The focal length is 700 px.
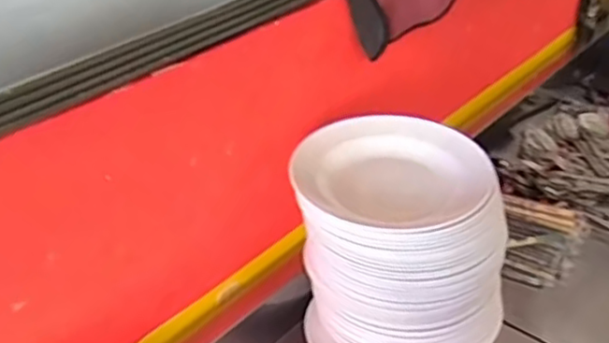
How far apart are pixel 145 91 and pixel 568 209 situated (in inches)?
30.57

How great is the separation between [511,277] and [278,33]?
20.74 inches

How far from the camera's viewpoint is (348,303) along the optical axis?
2.503 feet

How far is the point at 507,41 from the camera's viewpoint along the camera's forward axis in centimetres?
158.0

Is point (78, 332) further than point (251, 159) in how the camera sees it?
No

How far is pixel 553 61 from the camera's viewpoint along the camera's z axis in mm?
1547

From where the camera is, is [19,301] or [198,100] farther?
[198,100]

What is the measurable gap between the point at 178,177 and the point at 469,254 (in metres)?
0.316

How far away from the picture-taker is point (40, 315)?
2.196ft

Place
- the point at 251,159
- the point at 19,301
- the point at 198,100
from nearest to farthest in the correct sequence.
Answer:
the point at 19,301 → the point at 198,100 → the point at 251,159

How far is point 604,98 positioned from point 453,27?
36.9cm

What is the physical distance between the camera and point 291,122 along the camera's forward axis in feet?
2.850

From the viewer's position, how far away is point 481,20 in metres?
1.491

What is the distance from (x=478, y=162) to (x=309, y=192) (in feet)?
0.689

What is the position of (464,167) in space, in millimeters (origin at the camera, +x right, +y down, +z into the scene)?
(186, -4, 808)

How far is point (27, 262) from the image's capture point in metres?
0.630

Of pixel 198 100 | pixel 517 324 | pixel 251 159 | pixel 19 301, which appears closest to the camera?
pixel 19 301

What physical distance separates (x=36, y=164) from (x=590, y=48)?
140.1 cm

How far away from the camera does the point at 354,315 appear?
0.772 meters

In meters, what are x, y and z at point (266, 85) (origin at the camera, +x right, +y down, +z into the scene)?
(-0.043, -0.097, 0.805)

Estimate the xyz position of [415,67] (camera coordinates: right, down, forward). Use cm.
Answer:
(24.3, -22.5, 153.0)

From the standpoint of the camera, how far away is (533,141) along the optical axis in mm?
1319

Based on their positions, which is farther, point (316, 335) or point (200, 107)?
point (316, 335)
